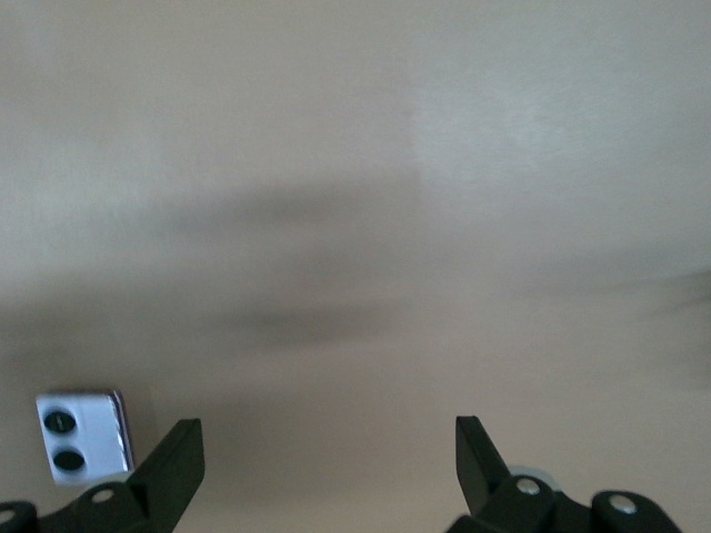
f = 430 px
Need depth of point (117,404) from the camera. Report lengths in inches. Leave out the unit. 15.2
Along the viewing direction, how far away is point (183,376) (inches)? Leave out the unit. 15.0
Distance of point (87,208) from the lens (inches)? Leave out the unit. 13.9
Distance of point (429,58) from the lens (inches)? Leave out the unit. 12.1
What's the distance from my viewpoint to point (567,490) (inches)? Leave out the unit. 14.7
